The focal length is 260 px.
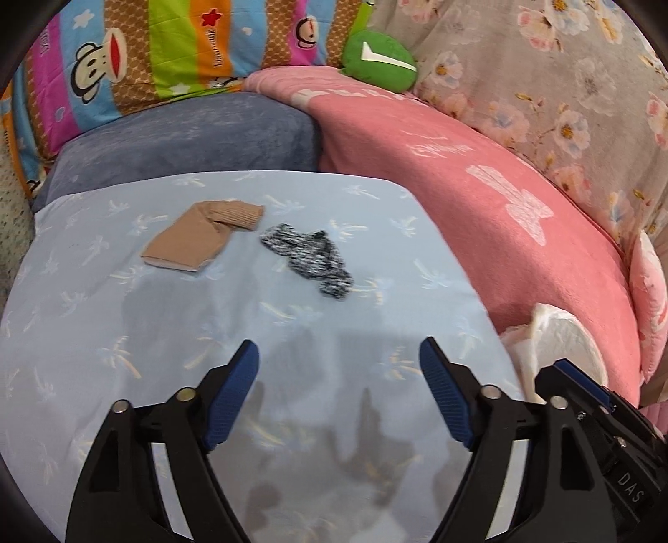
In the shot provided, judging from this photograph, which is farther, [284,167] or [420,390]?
[284,167]

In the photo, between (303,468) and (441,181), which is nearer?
(303,468)

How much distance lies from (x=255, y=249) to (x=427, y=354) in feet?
0.674

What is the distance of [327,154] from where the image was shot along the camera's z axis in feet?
2.081

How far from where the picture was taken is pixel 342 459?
0.150 meters

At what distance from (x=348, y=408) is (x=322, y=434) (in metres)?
0.030

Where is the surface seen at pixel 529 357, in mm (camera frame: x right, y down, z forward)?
(216, 96, 222)

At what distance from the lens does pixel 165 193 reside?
28.3 cm

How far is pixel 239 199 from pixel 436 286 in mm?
264

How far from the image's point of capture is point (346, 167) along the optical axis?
582 mm

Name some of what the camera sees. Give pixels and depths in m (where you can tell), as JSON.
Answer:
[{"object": "pink blanket", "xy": [479, 188], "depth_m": 0.397}, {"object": "white-lined bin", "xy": [559, 338]}, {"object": "green round pillow", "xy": [379, 62], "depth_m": 0.815}, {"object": "beige sock", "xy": [200, 237], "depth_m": 0.230}, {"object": "grey-blue cushion", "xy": [188, 138], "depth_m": 0.417}, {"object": "black-and-white speckled scrap", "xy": [311, 255], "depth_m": 0.249}]

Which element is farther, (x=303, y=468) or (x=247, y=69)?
(x=247, y=69)

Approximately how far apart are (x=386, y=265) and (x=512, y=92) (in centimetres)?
95.5

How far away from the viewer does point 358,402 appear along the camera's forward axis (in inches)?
7.19

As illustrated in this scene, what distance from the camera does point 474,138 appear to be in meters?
0.698

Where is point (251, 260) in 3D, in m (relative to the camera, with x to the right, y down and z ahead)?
(-0.089, -0.012, 0.246)

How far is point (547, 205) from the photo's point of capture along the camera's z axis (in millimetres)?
498

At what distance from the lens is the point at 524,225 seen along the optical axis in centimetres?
36.3
